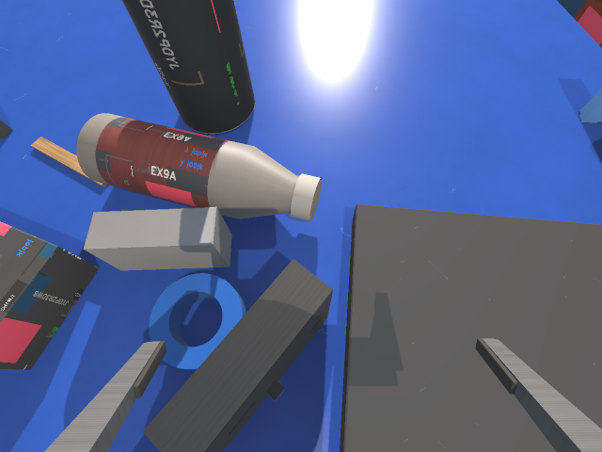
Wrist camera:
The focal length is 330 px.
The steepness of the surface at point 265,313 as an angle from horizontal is 0 deg.
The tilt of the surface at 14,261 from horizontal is 0 deg.
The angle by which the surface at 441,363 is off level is 0 deg.
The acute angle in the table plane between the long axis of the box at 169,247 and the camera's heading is 87 deg.
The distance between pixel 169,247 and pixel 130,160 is 3 inches.
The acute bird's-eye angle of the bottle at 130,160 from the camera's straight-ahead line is 69 deg.
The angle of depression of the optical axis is 65 deg.
